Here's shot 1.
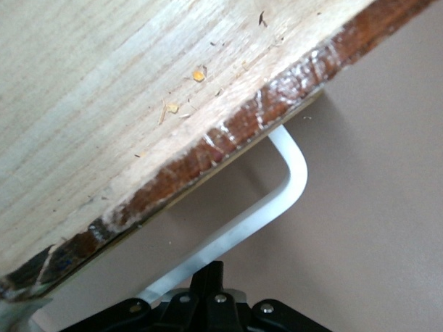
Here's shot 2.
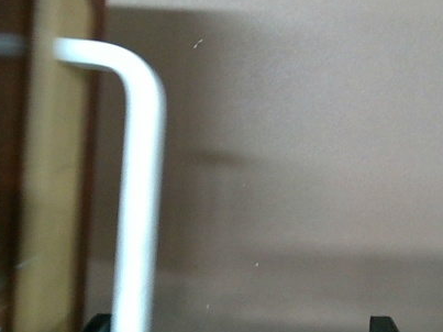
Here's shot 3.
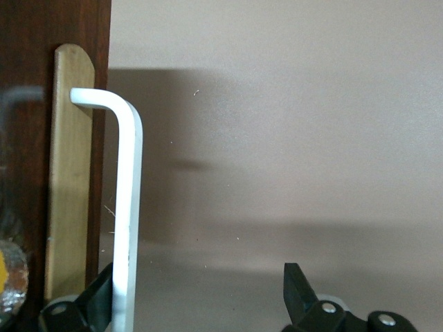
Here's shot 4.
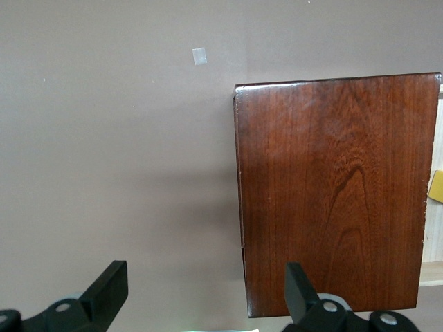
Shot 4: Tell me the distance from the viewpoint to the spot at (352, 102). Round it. The estimated depth of the spot at (352, 102) from the camera is 0.34 meters.
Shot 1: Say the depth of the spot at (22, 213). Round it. The distance from the camera to the spot at (22, 213) comes out to 0.16 meters.
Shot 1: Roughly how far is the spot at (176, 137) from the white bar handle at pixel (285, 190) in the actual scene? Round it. The estimated distance from the white bar handle at pixel (285, 190) to the spot at (176, 137) is 0.06 meters.
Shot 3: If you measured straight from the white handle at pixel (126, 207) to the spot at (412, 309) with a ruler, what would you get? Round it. Between the white handle at pixel (126, 207) and the spot at (412, 309), the distance is 0.28 meters.
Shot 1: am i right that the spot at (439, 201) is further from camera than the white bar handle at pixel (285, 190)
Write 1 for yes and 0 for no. 1
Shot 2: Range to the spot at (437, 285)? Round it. The spot at (437, 285) lies at roughly 0.26 meters from the camera.
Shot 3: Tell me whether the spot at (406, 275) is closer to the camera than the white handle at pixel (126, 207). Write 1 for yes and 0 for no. 0
